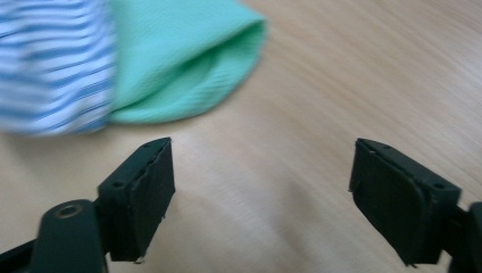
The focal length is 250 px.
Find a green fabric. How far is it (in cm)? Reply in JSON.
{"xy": [190, 41], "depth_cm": 14.9}
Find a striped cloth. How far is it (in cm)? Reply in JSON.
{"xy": [56, 31], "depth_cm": 14.3}
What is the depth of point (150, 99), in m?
0.14
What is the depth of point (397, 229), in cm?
7.2
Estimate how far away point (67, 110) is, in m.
0.12
